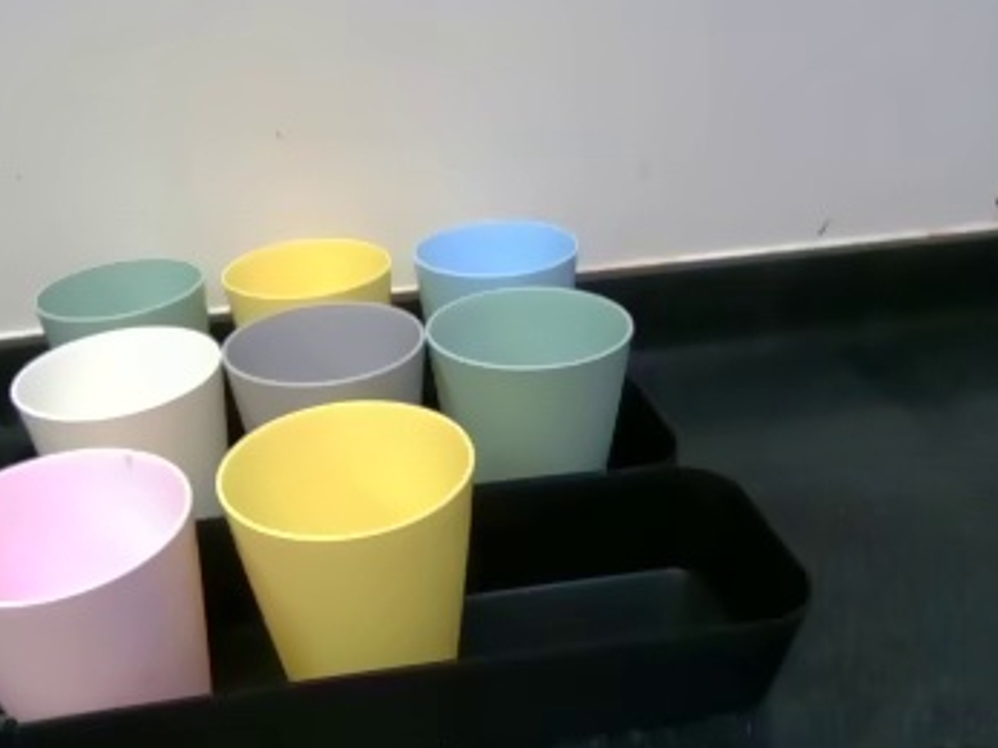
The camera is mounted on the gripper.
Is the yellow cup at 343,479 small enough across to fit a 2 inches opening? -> Nope
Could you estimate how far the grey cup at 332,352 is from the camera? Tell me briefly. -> 15.1 inches, roughly.
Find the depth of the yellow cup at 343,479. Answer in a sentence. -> It's about 12.2 inches away.
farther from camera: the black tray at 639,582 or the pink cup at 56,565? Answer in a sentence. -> The black tray is farther.
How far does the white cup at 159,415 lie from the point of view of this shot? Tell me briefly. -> Close to 12.9 inches.
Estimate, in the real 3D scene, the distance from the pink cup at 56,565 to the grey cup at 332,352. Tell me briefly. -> Roughly 5.7 inches in a straight line.
